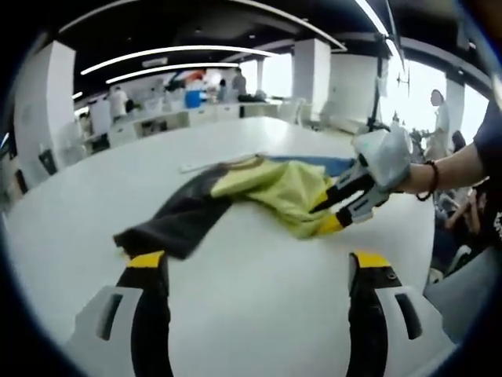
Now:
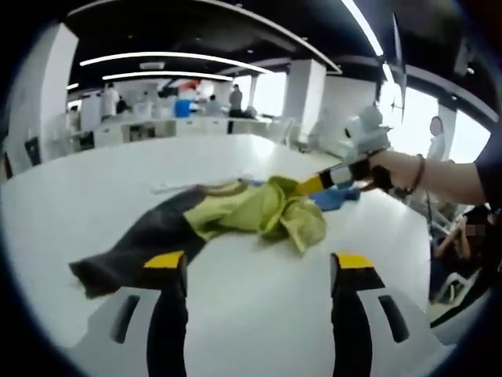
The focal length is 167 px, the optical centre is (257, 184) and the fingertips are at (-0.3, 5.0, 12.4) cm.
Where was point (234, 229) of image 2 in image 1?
[255, 197]
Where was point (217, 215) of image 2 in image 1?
[240, 186]
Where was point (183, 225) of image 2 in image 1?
[211, 196]
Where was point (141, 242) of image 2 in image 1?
[179, 210]
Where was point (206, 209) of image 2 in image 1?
[230, 181]
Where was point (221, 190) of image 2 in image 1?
[241, 165]
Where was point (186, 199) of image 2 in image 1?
[211, 175]
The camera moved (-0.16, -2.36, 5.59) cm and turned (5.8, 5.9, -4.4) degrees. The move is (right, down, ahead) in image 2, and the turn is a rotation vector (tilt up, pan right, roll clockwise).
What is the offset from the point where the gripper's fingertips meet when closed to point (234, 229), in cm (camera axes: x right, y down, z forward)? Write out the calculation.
In image 1: (255, 197)
Lens distortion: too large to triangulate
Depth ≈ 27.8 cm
Right of the camera ≈ -3.8 cm
Down from the camera ≈ 7.7 cm
Offset = (right, down, depth) - fingertips = (-3.8, 7.7, 27.8) - (-0.3, 5.0, 12.4) = (-3.5, 2.7, 15.4) cm
Between the fingers? no
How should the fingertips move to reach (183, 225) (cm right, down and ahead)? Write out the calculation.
In image 1: (211, 196)
Lens distortion: too large to triangulate
Depth ≈ 23.6 cm
Right of the camera ≈ -11.5 cm
Down from the camera ≈ 6.4 cm
Offset = (right, down, depth) - fingertips = (-11.5, 6.4, 23.6) - (-0.3, 5.0, 12.4) = (-11.2, 1.4, 11.2) cm
Between the fingers? no
